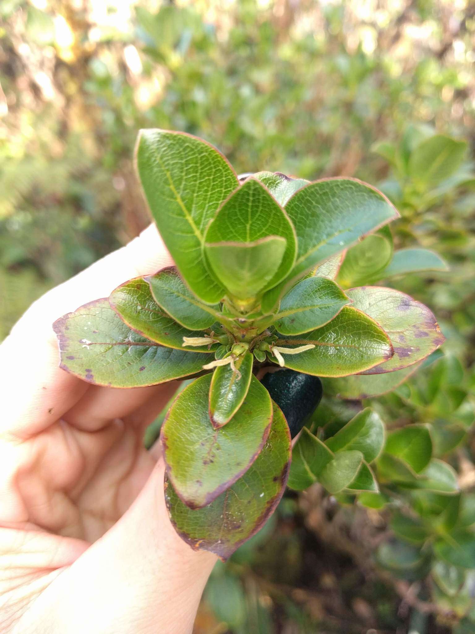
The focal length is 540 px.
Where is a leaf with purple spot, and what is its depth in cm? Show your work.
Position in the image: (117, 350)
Endpoints: (54, 330), (201, 371)
Apparent size = √((201 - 54)² + (371 - 330)²) = 153 px
True size ≈ 4.1 cm
Depth = focal length · true size / apparent size = 540 · 4.1 / 153 = 14.5 cm
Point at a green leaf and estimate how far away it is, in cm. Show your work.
Position in the image: (185, 198)
Endpoints: (171, 132), (206, 301)
Apparent size = √((206 - 171)² + (301 - 132)²) = 173 px
True size ≈ 4.0 cm
Depth = focal length · true size / apparent size = 540 · 4.0 / 173 = 12.5 cm
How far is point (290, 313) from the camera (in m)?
0.138
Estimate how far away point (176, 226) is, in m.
0.126
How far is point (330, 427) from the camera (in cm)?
17.1
